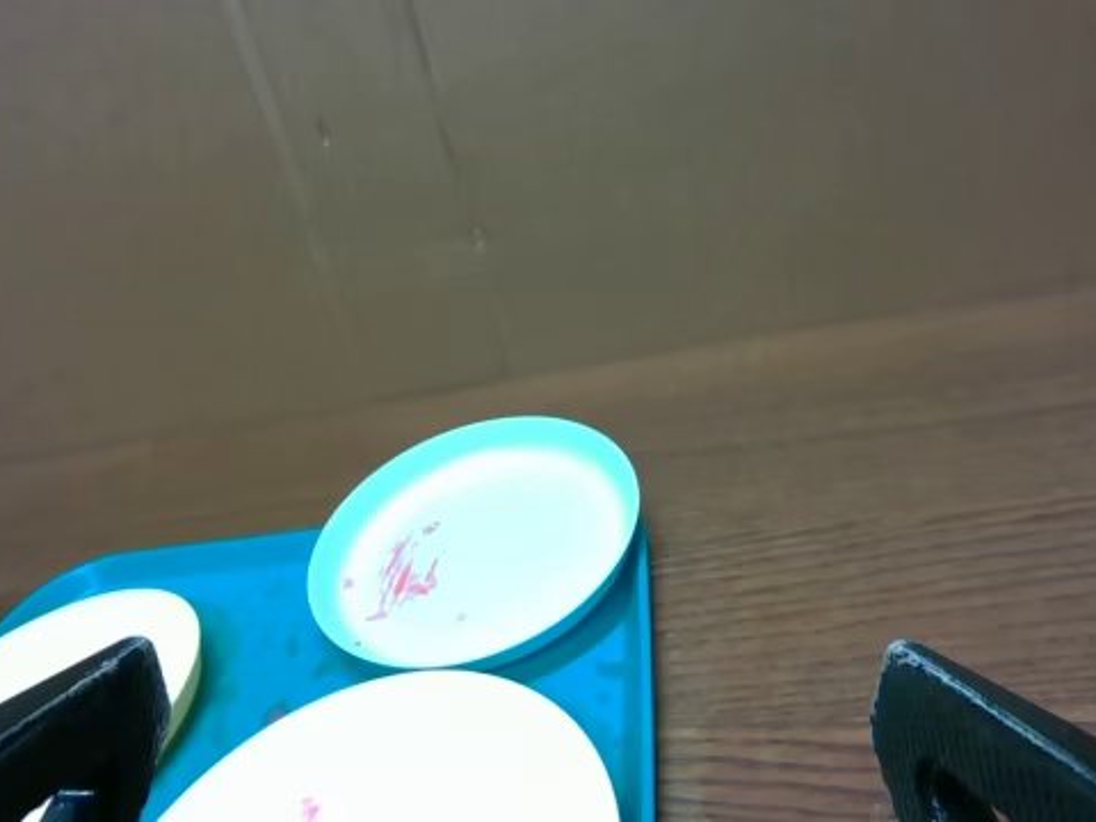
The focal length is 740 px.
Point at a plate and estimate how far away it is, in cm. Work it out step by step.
Location: (473, 540)
Edges: (321, 624), (631, 469)
Size in the image = √((631 − 321)² + (624 − 469)²) = 347 px
True size ≈ 18.0 cm
Distance = focal length × true size / size in the image = 740 × 18.0 / 347 = 38.4 cm
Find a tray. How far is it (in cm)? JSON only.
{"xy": [277, 665], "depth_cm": 38.2}
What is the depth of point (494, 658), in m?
0.331
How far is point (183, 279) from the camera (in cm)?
66.8
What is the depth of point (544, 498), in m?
0.428
